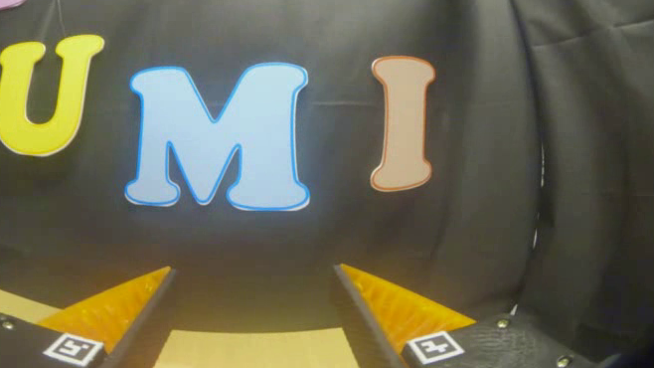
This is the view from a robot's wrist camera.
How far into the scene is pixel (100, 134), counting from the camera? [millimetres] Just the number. 525
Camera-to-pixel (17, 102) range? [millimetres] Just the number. 461
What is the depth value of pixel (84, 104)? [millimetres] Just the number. 517
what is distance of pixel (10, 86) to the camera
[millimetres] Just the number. 446
